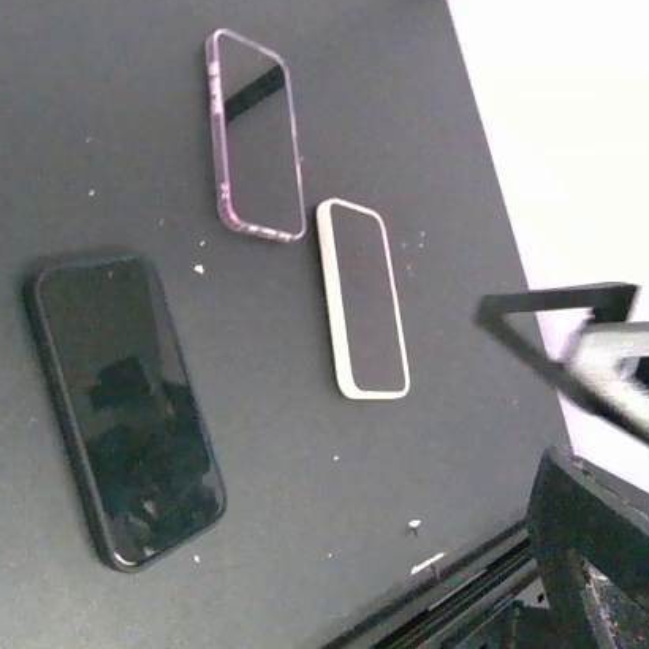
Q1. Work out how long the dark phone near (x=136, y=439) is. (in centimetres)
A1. 15.3 cm.

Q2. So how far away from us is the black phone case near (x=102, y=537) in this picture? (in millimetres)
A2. 285 mm.

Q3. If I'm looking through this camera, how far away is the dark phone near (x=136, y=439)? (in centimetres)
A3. 31.3 cm.

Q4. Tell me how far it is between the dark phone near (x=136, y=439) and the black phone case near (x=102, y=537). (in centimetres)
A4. 4.8 cm.

